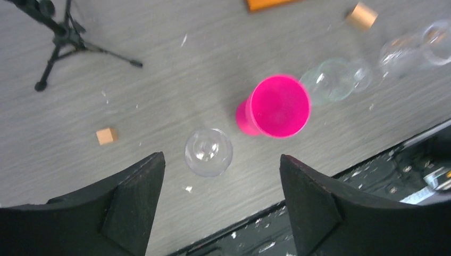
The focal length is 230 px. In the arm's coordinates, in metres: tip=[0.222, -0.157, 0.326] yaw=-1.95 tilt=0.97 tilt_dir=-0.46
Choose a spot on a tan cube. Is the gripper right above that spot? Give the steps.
Tan cube: at (107, 134)
Where the gripper would land: (211, 154)
Error right in the picture ≈ -0.180 m
Error up in the picture ≈ 0.035 m
Picture right, in the arm's axes = (cos(yaw), sin(yaw)) = (cos(-1.95), sin(-1.95)) = (-0.370, -0.929)
Picture up, in the arm's axes = (-sin(yaw), cos(yaw)) = (0.929, -0.370)
Move = error right × picture right + error up × picture up = -0.180 × (-0.370, -0.929) + 0.035 × (0.929, -0.370) = (0.099, 0.154) m
Goal = tip + move = (0.222, -0.157) + (0.099, 0.154) = (0.321, -0.003) m
Distance to move = √(0.099² + 0.154²) = 0.183 m
Lined up (within 0.02 m)? 0.183 ≥ 0.02, so no
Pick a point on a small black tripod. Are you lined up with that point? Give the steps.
Small black tripod: at (68, 29)
Where the gripper would land: (211, 154)
Error right in the picture ≈ -0.224 m
Error up in the picture ≈ 0.198 m
Picture right, in the arm's axes = (cos(yaw), sin(yaw)) = (cos(-1.95), sin(-1.95)) = (-0.370, -0.929)
Picture up, in the arm's axes = (-sin(yaw), cos(yaw)) = (0.929, -0.370)
Move = error right × picture right + error up × picture up = -0.224 × (-0.370, -0.929) + 0.198 × (0.929, -0.370) = (0.267, 0.135) m
Goal = tip + move = (0.222, -0.157) + (0.267, 0.135) = (0.489, -0.022) m
Distance to move = √(0.267² + 0.135²) = 0.299 m
Lined up (within 0.02 m)? 0.299 ≥ 0.02, so no
